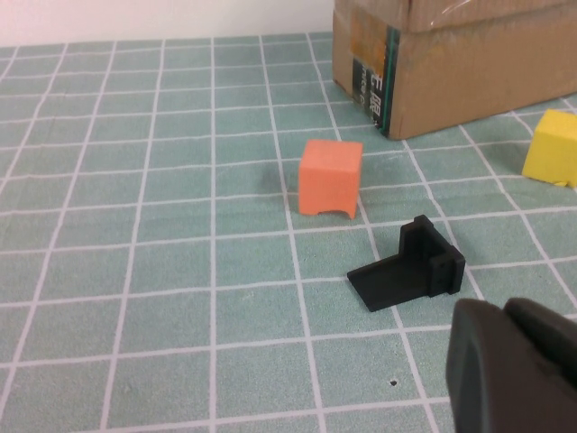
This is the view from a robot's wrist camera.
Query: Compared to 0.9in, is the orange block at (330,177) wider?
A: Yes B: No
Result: A
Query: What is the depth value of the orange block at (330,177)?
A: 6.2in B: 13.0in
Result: B
